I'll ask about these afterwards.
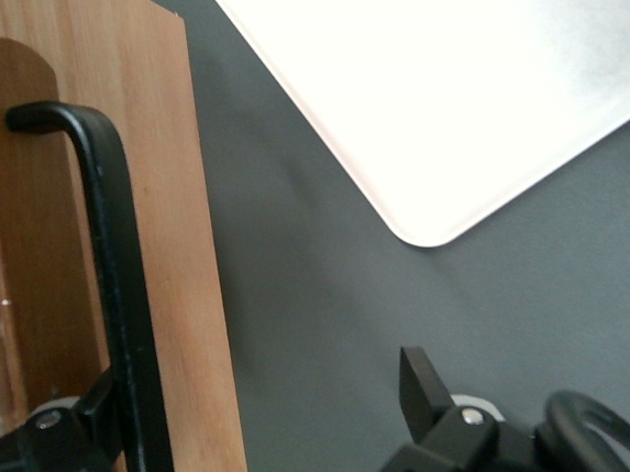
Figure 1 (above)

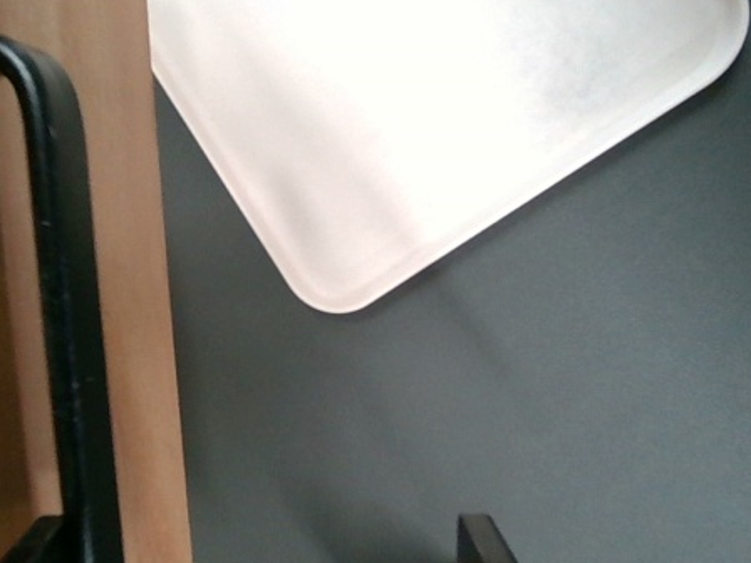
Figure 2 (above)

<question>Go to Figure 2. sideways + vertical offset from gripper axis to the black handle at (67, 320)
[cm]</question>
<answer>left by 3.8 cm, up by 5.2 cm</answer>
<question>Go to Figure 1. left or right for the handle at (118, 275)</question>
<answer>left</answer>
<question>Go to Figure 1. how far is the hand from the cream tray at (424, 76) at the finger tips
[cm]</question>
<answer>25.5 cm</answer>
